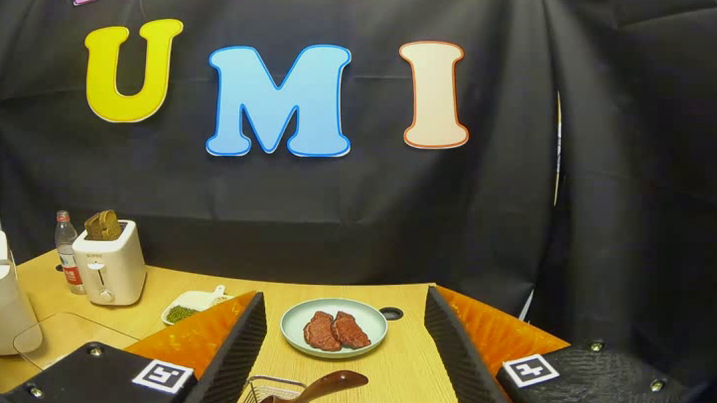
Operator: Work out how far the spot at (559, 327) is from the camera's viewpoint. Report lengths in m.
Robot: Around 0.629 m.
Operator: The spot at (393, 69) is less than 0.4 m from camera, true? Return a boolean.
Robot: False
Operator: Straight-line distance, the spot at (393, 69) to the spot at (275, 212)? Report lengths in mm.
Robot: About 476 mm.
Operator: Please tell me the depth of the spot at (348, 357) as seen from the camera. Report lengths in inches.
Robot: The spot at (348, 357) sits about 19.1 in away.
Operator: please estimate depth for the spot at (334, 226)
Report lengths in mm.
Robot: Somewhere near 749 mm.
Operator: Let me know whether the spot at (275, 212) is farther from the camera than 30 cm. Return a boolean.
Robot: True
